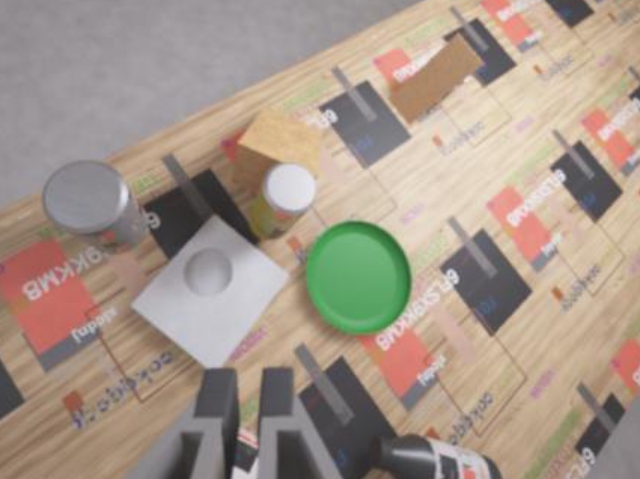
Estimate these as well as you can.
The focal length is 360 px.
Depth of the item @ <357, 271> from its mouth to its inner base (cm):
1.3
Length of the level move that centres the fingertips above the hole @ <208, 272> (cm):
6.5
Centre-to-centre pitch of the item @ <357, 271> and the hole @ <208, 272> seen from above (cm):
18.7
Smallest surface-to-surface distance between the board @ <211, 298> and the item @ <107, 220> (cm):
4.2
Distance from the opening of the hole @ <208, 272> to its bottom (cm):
1.1
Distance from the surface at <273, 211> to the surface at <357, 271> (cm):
18.2
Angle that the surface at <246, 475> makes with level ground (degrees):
0
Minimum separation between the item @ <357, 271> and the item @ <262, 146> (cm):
4.9
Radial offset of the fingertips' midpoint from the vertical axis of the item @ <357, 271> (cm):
18.4
